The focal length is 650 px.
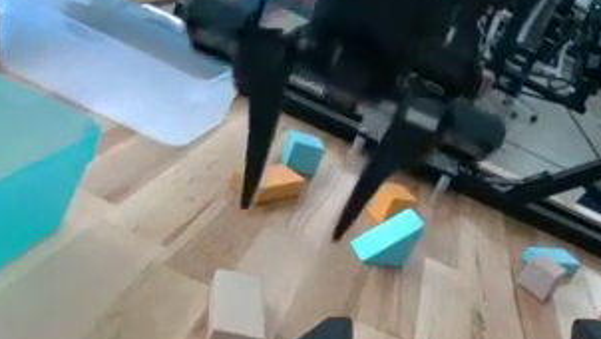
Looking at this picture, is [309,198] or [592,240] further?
[592,240]

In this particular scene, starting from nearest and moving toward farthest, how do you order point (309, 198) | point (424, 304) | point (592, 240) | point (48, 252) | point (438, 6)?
point (438, 6) < point (48, 252) < point (424, 304) < point (309, 198) < point (592, 240)

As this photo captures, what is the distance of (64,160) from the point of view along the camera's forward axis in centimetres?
37.1

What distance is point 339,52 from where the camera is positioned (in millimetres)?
353

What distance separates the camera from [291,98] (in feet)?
2.516

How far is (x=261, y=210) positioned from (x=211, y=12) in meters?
0.194

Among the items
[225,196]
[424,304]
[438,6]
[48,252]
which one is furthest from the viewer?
[225,196]

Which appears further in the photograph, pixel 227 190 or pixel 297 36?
pixel 227 190

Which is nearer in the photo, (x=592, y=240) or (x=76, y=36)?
(x=76, y=36)

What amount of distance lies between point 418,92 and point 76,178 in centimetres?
20.2

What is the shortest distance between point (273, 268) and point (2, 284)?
16.6 centimetres

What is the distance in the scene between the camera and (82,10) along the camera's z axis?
0.676 meters

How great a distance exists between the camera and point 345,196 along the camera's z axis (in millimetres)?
610

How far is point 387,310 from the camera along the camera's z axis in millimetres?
455

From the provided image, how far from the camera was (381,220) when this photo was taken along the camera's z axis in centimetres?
57.7

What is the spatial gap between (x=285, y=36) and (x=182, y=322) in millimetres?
167

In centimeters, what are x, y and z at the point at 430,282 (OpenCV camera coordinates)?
(10.7, 9.2, 51.6)

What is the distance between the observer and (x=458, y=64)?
0.356 metres

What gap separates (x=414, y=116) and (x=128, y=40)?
36.2cm

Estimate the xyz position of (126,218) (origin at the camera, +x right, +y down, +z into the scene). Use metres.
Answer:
(-0.112, 0.034, 0.451)

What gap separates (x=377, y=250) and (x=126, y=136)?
0.223 meters

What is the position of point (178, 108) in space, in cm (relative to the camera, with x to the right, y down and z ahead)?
(-9.6, -4.8, 55.9)

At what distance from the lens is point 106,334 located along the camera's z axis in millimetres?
344
